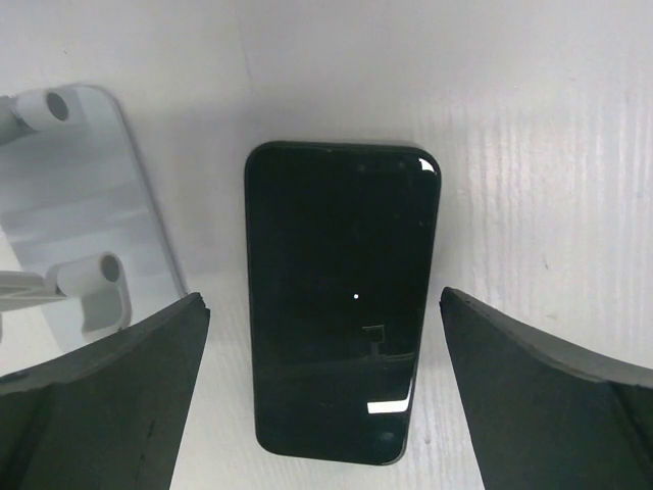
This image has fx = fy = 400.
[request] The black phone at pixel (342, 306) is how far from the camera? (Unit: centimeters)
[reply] About 16 cm
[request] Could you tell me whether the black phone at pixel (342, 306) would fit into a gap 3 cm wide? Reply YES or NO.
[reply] NO
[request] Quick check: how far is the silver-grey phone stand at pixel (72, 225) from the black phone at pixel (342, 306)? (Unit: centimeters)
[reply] About 12 cm
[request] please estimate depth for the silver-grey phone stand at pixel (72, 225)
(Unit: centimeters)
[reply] About 17 cm
